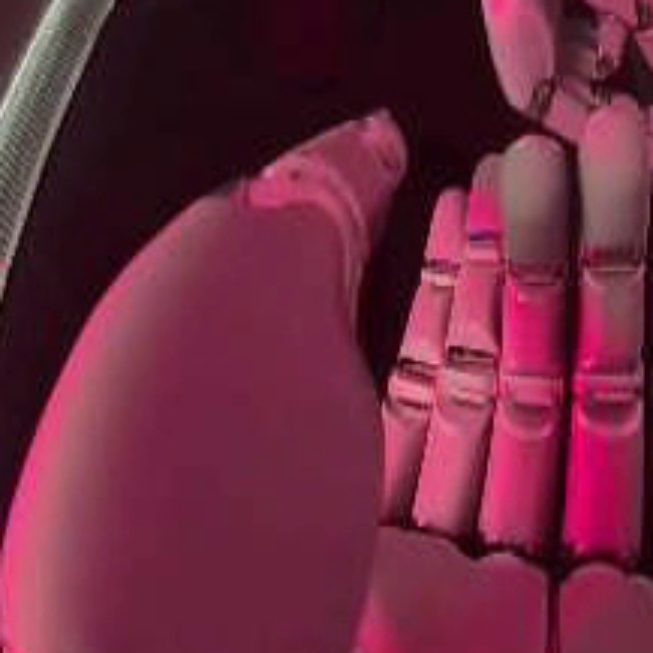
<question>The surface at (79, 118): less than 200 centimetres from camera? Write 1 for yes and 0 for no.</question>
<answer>1</answer>
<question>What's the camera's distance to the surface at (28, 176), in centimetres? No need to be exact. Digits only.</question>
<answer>107</answer>
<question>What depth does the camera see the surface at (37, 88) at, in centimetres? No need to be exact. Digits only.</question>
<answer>108</answer>
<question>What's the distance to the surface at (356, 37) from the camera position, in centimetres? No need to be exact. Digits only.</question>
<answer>80</answer>
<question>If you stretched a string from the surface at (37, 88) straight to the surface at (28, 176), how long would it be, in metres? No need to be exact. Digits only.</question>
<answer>0.26</answer>
